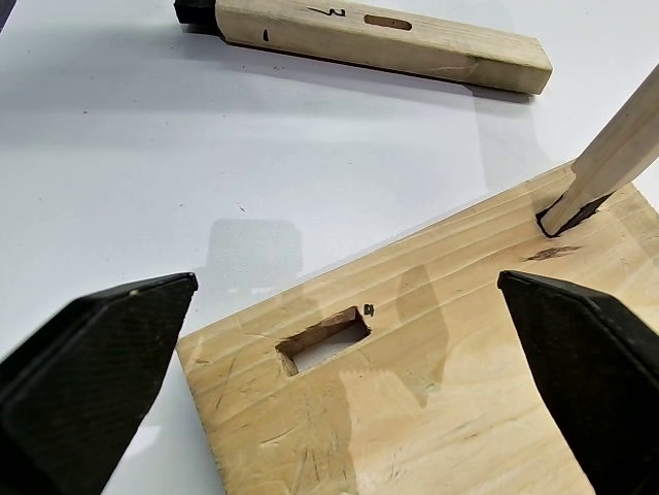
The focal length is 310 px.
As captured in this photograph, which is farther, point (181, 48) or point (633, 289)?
point (181, 48)

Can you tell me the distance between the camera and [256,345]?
123mm

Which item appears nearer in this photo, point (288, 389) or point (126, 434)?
point (126, 434)

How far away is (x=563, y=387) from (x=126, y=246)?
0.181 metres

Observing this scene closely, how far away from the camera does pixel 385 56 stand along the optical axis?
19.9cm

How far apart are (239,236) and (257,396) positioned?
82 millimetres

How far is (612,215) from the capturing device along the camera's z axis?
0.164 meters

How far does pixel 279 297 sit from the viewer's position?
0.132 metres

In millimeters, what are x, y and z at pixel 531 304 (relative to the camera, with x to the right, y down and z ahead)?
(50, 11, 84)

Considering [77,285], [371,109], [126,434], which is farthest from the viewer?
[371,109]

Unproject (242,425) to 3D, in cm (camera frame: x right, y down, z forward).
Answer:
(-3.6, 5.8, 11.2)

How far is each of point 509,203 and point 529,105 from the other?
0.367 feet

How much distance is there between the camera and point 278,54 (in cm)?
21.0

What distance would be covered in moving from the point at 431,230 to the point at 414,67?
0.409 feet

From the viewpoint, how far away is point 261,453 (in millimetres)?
109

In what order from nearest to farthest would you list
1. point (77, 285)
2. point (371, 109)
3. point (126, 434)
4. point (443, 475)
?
point (126, 434) < point (443, 475) < point (77, 285) < point (371, 109)

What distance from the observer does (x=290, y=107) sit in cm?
19.5

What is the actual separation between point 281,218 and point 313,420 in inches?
3.87

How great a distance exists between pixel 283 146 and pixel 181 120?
0.062 m

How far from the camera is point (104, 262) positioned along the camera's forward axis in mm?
149

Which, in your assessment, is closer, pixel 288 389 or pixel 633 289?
pixel 288 389

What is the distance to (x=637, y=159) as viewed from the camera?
4.82 inches

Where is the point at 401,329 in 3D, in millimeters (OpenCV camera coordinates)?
(25, 28, 132)
